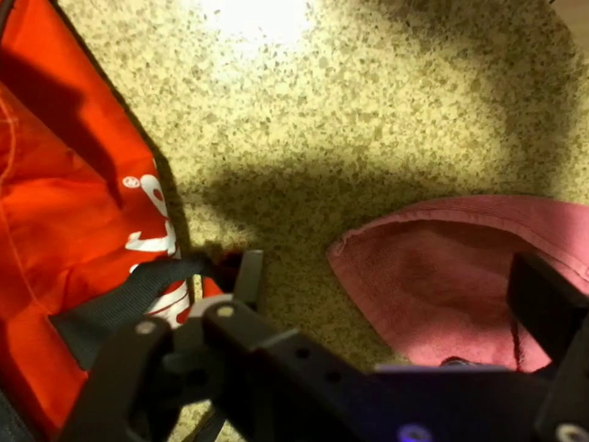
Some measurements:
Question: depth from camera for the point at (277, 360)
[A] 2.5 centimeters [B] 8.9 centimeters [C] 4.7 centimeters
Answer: B

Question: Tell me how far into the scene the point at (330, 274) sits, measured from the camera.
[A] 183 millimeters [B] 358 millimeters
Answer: B

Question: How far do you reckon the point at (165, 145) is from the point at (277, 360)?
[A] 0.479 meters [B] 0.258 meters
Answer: B

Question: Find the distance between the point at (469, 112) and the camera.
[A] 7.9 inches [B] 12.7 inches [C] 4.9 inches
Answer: B

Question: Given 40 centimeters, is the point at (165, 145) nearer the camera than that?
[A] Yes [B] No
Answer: A

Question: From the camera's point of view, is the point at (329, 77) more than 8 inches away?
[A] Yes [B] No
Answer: A

